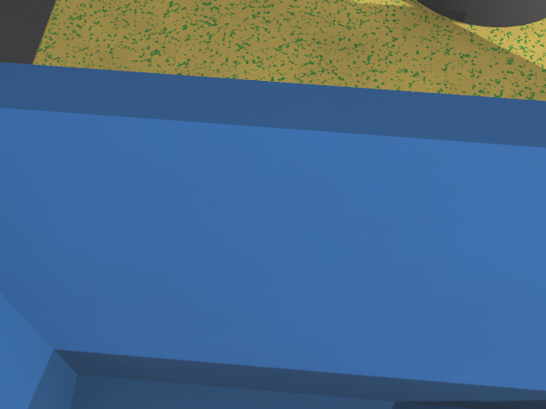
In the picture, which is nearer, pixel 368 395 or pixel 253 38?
pixel 368 395

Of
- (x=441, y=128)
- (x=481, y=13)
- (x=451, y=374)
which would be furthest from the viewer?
(x=481, y=13)

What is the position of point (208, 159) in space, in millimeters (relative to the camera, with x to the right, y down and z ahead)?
(-14, -10, 146)

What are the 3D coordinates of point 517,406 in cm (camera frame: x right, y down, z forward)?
(11.3, 9.4, 31.1)

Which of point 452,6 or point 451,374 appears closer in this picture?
point 451,374

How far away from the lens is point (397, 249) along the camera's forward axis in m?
0.177

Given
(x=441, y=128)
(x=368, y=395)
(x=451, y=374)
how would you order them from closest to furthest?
(x=441, y=128) < (x=451, y=374) < (x=368, y=395)

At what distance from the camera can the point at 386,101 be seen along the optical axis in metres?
0.137

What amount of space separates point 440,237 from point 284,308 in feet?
0.234

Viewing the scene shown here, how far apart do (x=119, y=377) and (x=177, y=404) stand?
1.22 inches

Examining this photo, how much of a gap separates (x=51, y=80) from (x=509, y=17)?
1.197ft

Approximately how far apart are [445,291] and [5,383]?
0.519ft

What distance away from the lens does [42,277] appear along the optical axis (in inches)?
8.49

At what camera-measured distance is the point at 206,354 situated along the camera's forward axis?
0.908ft

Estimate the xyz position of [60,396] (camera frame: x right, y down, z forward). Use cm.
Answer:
(-9.6, 8.7, 30.4)

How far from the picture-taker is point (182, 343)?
10.51 inches

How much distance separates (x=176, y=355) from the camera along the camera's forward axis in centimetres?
28.3

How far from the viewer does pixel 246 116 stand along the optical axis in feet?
0.442

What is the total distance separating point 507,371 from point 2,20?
171.6cm

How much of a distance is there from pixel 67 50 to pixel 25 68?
308 mm

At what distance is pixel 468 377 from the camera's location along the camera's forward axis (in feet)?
0.905

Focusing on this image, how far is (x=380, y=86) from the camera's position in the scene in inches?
16.46
